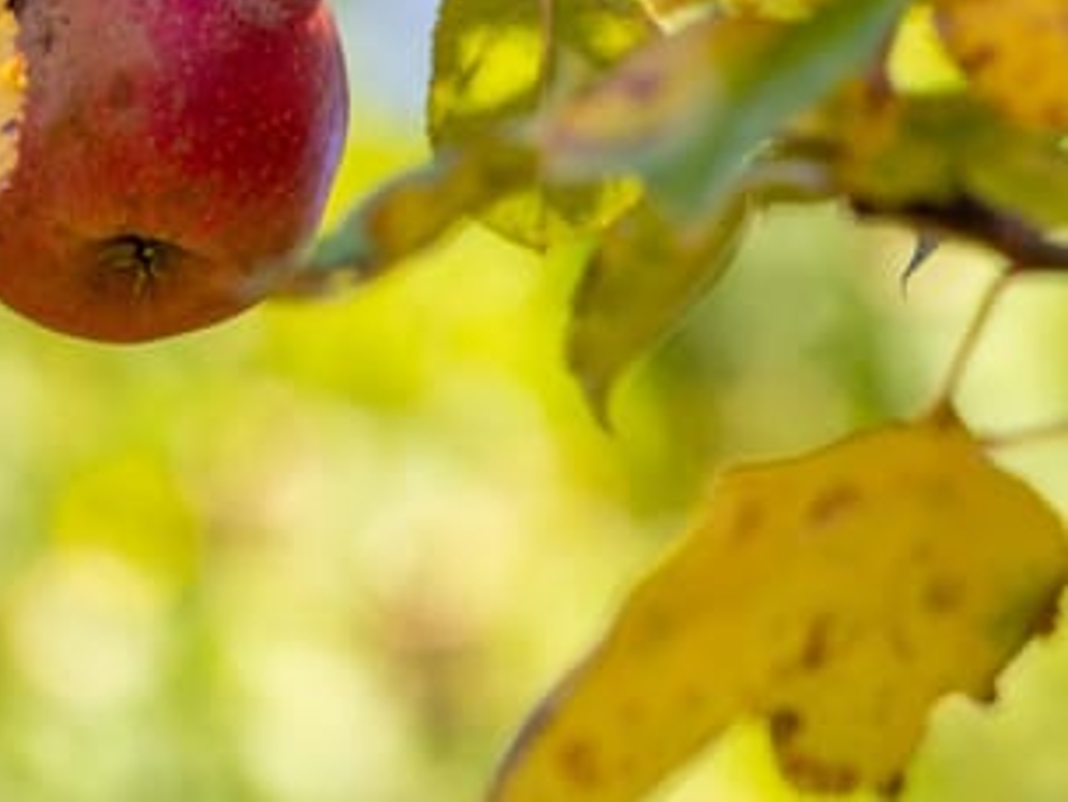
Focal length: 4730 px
the thin twig located at (968,348) maximum length: 24mm
